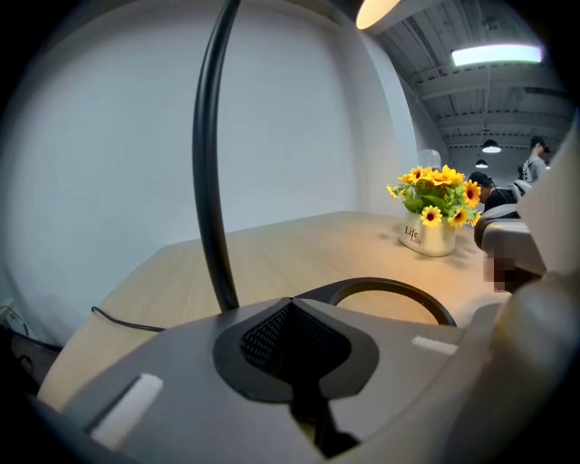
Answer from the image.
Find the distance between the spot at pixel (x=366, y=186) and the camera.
About 94.8 centimetres.
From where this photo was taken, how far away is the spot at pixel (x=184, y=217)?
48.2 centimetres, roughly.
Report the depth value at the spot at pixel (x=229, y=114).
Approximately 47.3 centimetres.
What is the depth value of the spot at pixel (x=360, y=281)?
About 16.1 centimetres.
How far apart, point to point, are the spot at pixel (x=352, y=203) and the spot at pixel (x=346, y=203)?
About 6.9 centimetres.
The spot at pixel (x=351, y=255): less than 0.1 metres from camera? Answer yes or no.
no
